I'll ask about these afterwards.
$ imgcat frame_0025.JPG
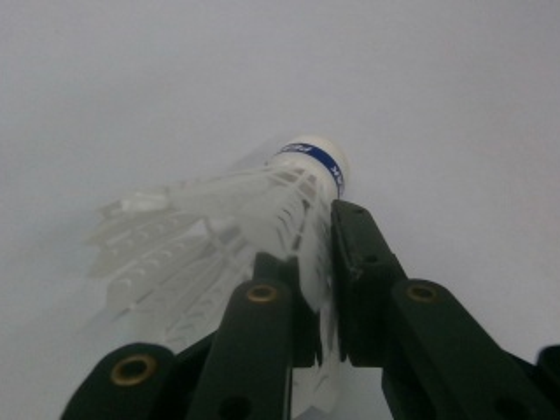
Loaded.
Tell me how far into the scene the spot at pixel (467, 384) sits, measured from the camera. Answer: 4.9 centimetres.
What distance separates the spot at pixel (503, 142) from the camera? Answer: 18.4 centimetres.
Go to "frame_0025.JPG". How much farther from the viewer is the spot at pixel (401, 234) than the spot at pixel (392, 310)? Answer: 7.4 centimetres.
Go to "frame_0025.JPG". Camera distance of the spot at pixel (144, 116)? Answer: 14.2 centimetres.
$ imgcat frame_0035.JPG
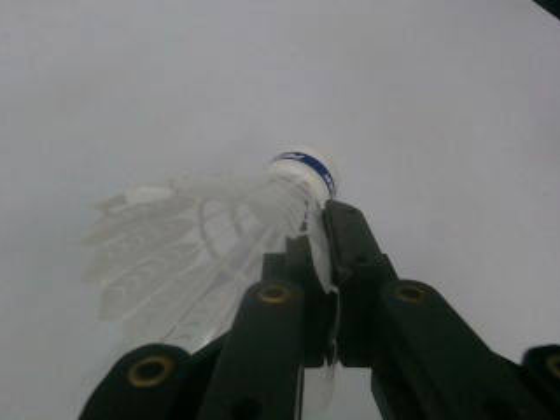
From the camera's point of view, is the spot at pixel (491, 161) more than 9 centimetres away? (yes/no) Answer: Yes.
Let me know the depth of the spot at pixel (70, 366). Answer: 11.9 centimetres.
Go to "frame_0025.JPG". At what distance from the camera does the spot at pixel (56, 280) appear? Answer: 10.7 centimetres.
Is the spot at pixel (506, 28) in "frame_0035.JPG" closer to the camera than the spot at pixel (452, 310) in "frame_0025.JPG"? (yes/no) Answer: No.
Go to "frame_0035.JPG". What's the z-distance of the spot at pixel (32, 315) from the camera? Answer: 12.3 centimetres.
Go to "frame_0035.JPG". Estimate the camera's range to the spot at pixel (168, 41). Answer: 19.4 centimetres.
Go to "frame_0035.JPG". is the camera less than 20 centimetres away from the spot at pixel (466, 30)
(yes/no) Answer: No.
